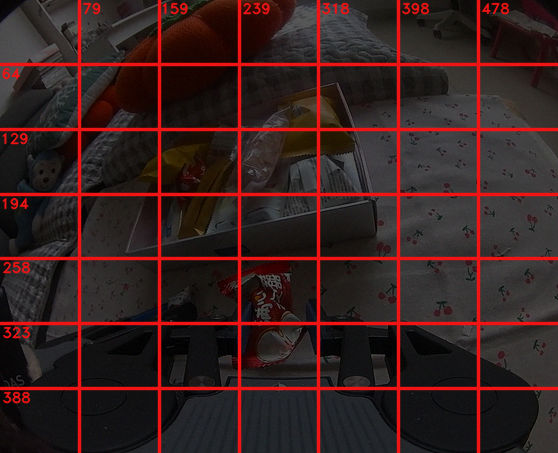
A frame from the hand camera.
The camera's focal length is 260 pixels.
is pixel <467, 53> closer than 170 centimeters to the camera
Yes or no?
Yes.

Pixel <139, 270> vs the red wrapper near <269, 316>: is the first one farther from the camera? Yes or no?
Yes.

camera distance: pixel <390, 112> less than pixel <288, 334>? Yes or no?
No.

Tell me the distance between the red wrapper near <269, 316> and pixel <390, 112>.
29.1 centimeters.

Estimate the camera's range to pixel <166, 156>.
27.9 centimeters.

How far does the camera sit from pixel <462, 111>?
25.3 centimeters.

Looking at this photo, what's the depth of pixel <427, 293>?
16.9 centimeters.

